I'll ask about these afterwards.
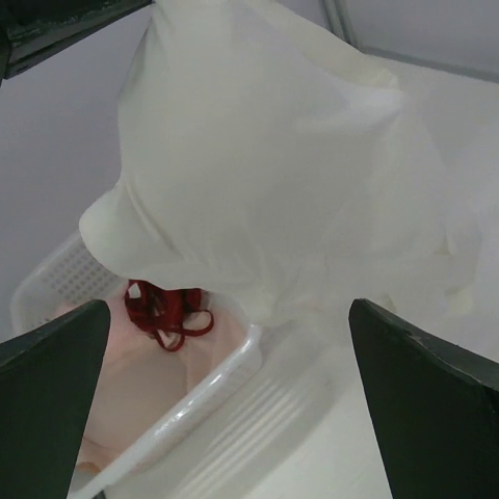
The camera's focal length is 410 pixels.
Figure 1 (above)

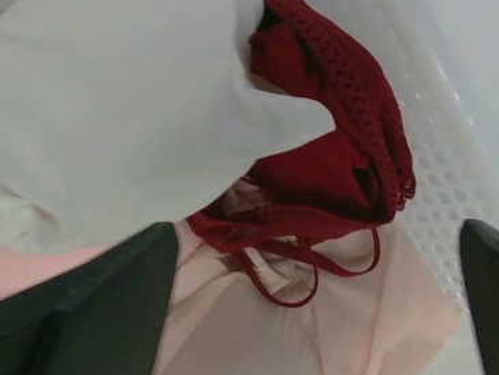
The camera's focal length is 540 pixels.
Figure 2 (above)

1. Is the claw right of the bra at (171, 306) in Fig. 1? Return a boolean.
True
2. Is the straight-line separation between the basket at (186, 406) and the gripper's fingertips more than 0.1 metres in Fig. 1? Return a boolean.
True
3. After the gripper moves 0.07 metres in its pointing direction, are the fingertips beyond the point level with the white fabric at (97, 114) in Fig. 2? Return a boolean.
True
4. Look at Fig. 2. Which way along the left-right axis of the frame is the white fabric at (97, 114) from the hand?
Left
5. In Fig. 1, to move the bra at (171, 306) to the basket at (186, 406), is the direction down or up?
Down
